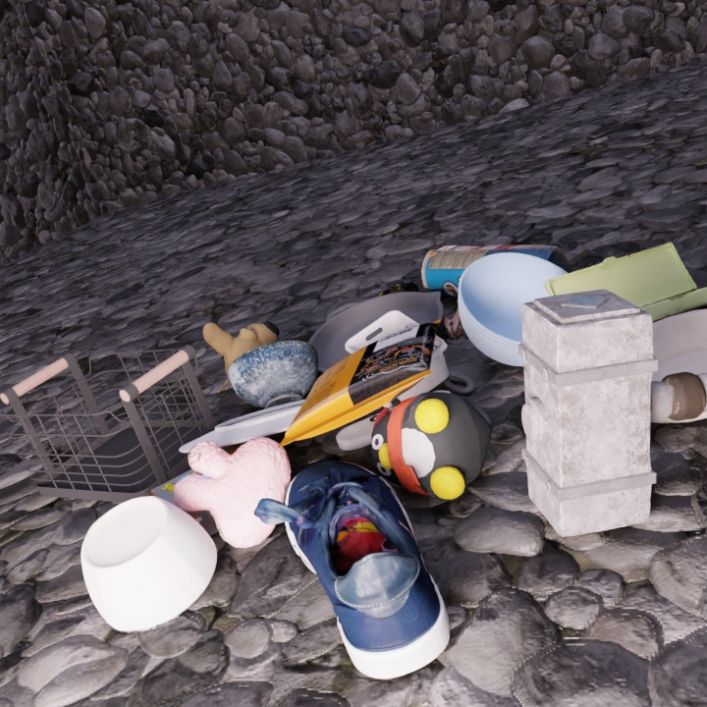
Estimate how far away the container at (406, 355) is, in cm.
105.1
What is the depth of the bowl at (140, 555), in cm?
79.3
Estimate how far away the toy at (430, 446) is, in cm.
82.9
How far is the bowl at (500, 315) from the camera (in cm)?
103.5
